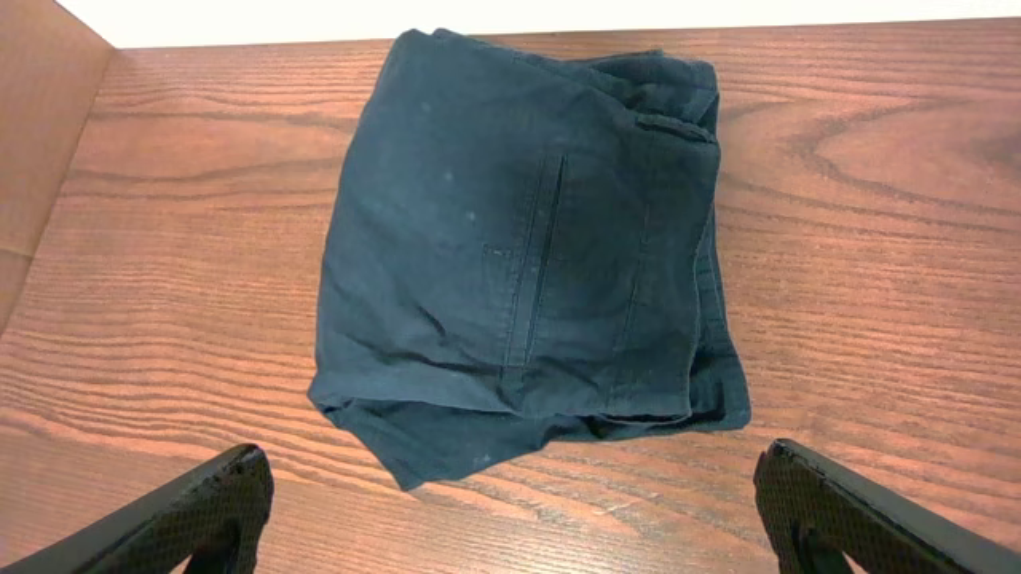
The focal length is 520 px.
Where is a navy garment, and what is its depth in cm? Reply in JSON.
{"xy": [522, 316], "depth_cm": 31.7}
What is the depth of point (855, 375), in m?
0.298
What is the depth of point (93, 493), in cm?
36.4
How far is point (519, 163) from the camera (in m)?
0.325
